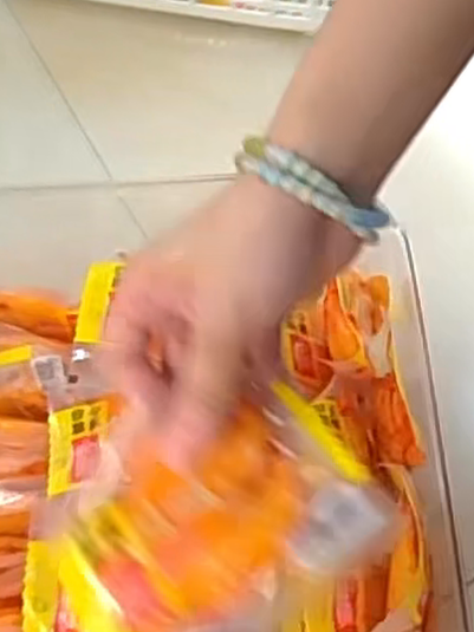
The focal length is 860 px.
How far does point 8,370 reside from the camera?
48.8 centimetres

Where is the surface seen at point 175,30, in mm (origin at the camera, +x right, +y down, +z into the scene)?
(-51, -238, 701)

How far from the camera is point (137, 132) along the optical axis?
67.7cm

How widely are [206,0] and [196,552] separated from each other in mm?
490

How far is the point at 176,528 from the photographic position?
308 millimetres

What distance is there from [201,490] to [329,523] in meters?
0.05

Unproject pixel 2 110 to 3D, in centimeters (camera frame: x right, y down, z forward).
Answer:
(-18.5, -16.4, 68.8)

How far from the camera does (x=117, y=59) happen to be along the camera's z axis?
71.0 centimetres

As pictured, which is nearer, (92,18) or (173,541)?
(173,541)

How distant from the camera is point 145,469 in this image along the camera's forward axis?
316 mm

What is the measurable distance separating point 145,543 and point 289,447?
2.29 inches

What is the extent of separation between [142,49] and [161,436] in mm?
474

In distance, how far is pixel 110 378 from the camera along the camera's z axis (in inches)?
13.11

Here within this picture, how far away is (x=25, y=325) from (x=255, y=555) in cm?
25.0

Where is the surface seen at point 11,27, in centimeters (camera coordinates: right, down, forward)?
(-19.0, -24.4, 72.4)

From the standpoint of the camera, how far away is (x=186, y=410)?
32.0 centimetres

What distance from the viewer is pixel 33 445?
455mm

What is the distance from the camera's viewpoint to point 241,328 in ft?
1.00

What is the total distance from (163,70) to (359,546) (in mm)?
493
